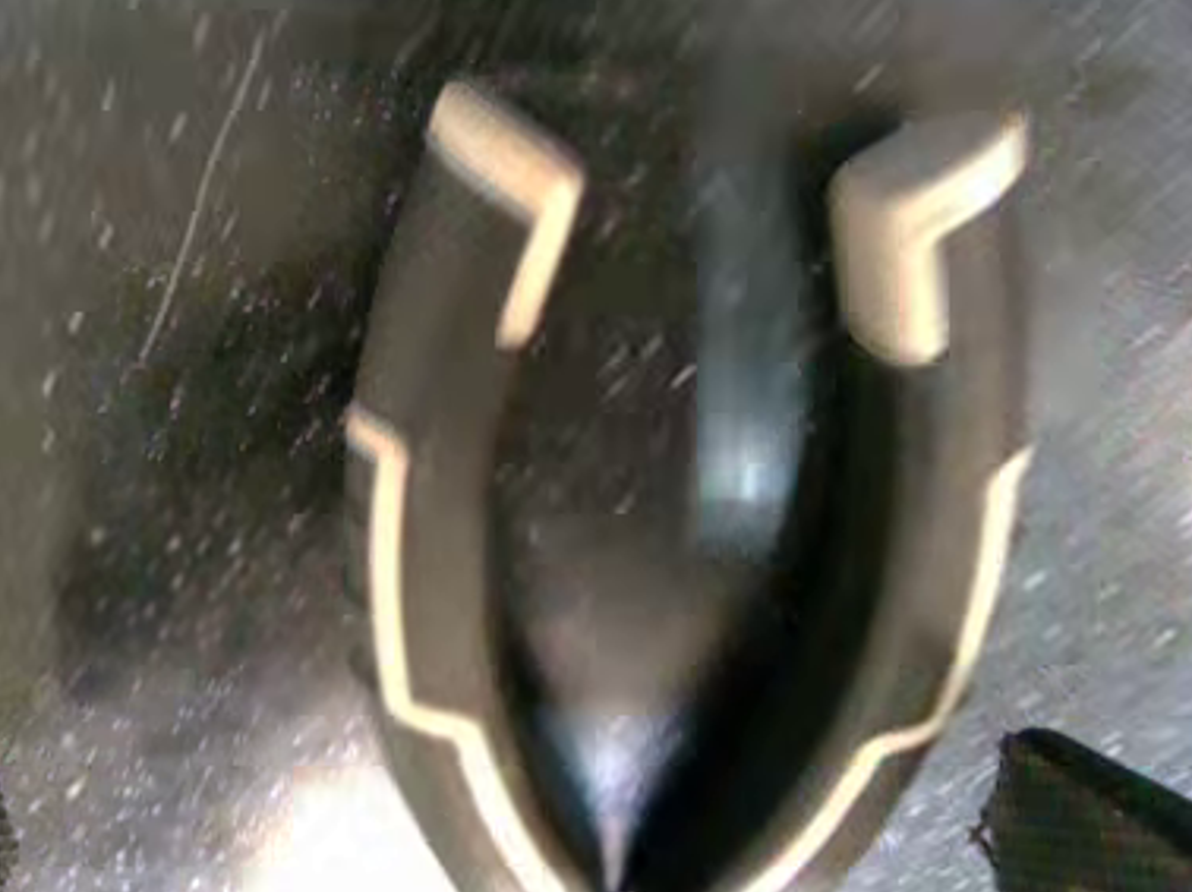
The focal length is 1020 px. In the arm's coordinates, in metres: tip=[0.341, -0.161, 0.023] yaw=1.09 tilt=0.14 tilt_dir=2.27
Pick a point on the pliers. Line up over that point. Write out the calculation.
Pliers: pixel (436, 584)
Spot straight below the gripper: (477, 762)
Offset right in the image ≈ -0.003 m
Offset up in the image ≈ 0.020 m
Image right, in the arm's axes = (cos(yaw), sin(yaw)) = (cos(1.09), sin(1.09)) = (0.462, 0.887)
Image up, in the arm's axes = (-sin(yaw), cos(yaw)) = (-0.887, 0.462)
Move = offset right * image right + offset up * image up = -0.003 * (0.462, 0.887) + 0.020 * (-0.887, 0.462) = (-0.019, 0.007) m
Goal = tip + move = (0.341, -0.161) + (-0.019, 0.007) = (0.322, -0.154) m
Length of the move = sqrt((-0.019)^2 + 0.007^2) = 0.02025 m
Lined up before the move (within 0.02 m)? 0.02025 >= 0.02, so no
